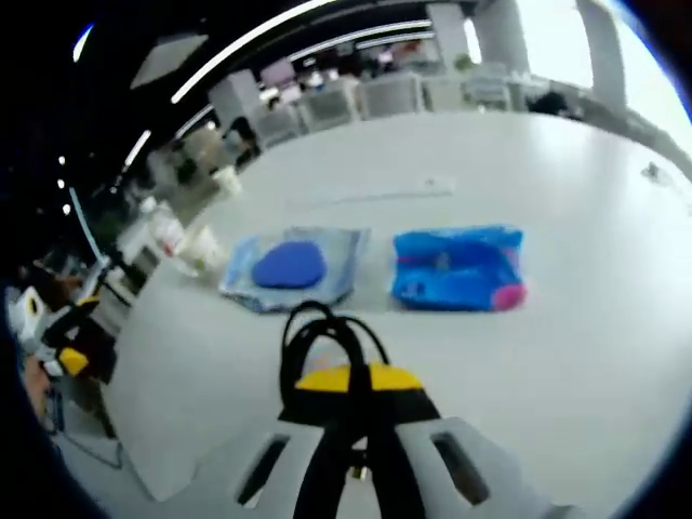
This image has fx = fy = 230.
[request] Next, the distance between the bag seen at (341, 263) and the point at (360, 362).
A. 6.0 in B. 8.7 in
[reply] A. 6.0 in
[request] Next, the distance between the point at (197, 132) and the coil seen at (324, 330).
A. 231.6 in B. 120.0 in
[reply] A. 231.6 in
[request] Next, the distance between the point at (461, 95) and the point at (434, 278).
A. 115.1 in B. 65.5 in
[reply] A. 115.1 in
